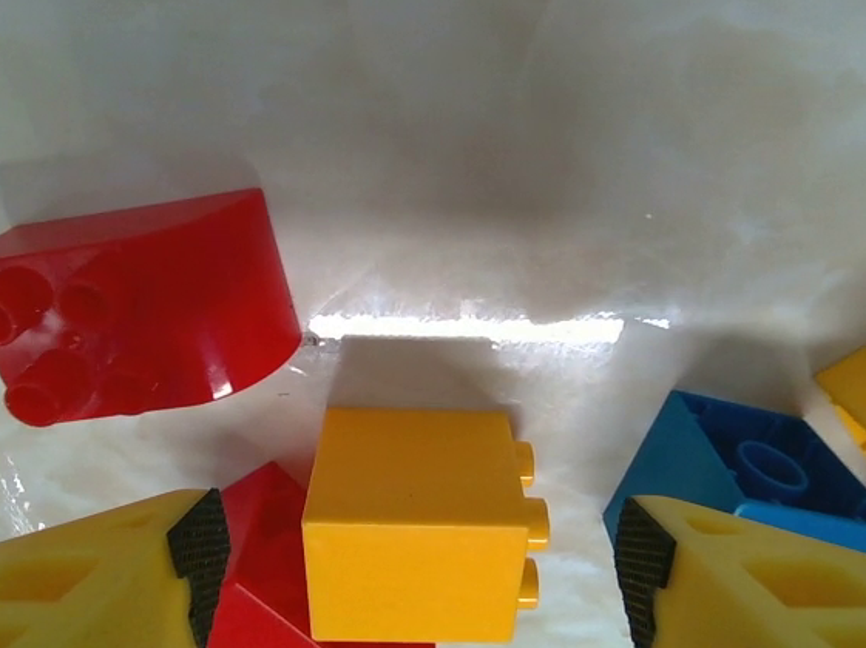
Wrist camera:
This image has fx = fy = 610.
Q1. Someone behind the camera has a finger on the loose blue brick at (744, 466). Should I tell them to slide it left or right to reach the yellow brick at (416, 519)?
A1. left

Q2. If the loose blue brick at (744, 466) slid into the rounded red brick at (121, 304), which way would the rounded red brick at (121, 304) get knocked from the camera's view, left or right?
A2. left

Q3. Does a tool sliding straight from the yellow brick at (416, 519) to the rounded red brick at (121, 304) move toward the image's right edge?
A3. no

